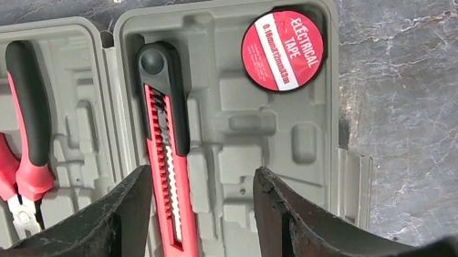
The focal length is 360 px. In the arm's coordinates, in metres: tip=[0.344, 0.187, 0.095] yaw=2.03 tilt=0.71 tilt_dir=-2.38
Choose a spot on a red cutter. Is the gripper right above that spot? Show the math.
Red cutter: pixel (158, 58)
Where the gripper would land: (231, 135)
Gap right in the picture ≈ -0.040 m
Gap up in the picture ≈ 0.047 m
Picture right, in the arm's axes = (cos(yaw), sin(yaw)) = (cos(2.03), sin(2.03)) = (-0.443, 0.896)
Picture up, in the arm's axes = (-sin(yaw), cos(yaw)) = (-0.896, -0.443)
Move = gap right × picture right + gap up × picture up = -0.040 × (-0.443, 0.896) + 0.047 × (-0.896, -0.443) = (-0.024, -0.057) m
Goal = tip + move = (0.344, 0.187) + (-0.024, -0.057) = (0.320, 0.130) m
Length of the move = √((-0.024)² + (-0.057)²) = 0.062 m
Lined up (within 0.02 m)? 0.062 ≥ 0.02, so no
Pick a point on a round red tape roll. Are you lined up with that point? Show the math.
Round red tape roll: pixel (282, 42)
Where the gripper would land: (231, 135)
Gap right in the picture ≈ 0.028 m
Gap up in the picture ≈ 0.055 m
Picture right, in the arm's axes = (cos(yaw), sin(yaw)) = (cos(2.03), sin(2.03)) = (-0.443, 0.896)
Picture up, in the arm's axes = (-sin(yaw), cos(yaw)) = (-0.896, -0.443)
Move = gap right × picture right + gap up × picture up = 0.028 × (-0.443, 0.896) + 0.055 × (-0.896, -0.443) = (-0.062, 0.001) m
Goal = tip + move = (0.344, 0.187) + (-0.062, 0.001) = (0.282, 0.188) m
Length of the move = √((-0.062)² + 0.001²) = 0.062 m
Lined up (within 0.02 m)? 0.062 ≥ 0.02, so no
